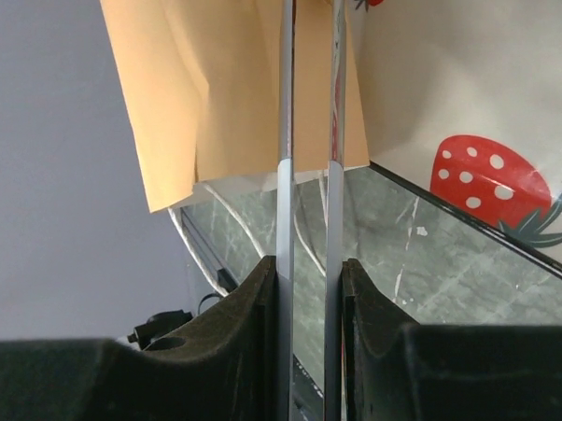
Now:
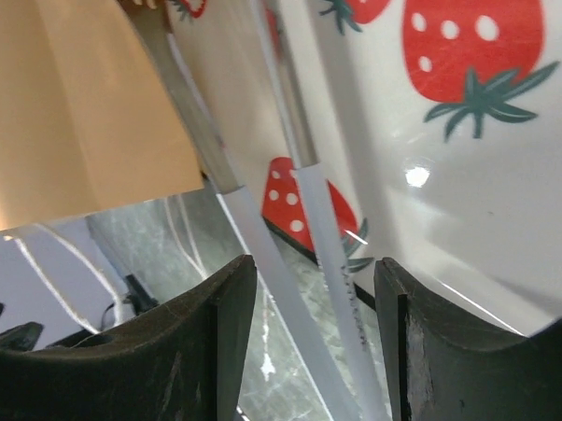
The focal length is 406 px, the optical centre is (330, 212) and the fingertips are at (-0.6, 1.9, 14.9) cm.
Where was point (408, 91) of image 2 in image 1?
out of view
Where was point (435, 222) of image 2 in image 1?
out of view
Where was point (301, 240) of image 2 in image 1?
[477, 216]
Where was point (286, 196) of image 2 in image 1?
[458, 174]
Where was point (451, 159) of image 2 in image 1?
out of view
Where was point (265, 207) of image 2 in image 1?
[433, 186]
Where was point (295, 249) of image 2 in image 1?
[469, 226]
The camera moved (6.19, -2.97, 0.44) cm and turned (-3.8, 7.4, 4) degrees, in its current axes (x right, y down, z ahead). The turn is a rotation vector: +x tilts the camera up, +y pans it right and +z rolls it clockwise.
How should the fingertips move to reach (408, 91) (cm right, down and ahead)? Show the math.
Match in image 1: out of view, so can't triangulate
Depth: about 14.3 cm
Right of the camera = (x - centre x) * depth / focal length = (408 - 330) * 14.3 / 406 = 2.7 cm
Down from the camera = (y - centre y) * depth / focal length = (91 - 212) * 14.3 / 406 = -4.3 cm
From the fingertips = (right, down, depth) - fingertips = (2.7, -4.3, 14.3) - (-0.6, 1.9, 14.9) = (3.3, -6.2, -0.6) cm
Would closing now pinch that exact spot? no
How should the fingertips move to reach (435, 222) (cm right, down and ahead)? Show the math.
Match in image 1: out of view, so can't triangulate
Depth: about 15.3 cm
Right of the camera = (x - centre x) * depth / focal length = (435 - 330) * 15.3 / 406 = 4.0 cm
Down from the camera = (y - centre y) * depth / focal length = (222 - 212) * 15.3 / 406 = 0.4 cm
From the fingertips = (right, down, depth) - fingertips = (4.0, 0.4, 15.3) - (-0.6, 1.9, 14.9) = (4.6, -1.5, 0.4) cm
Would closing now pinch that exact spot? maybe
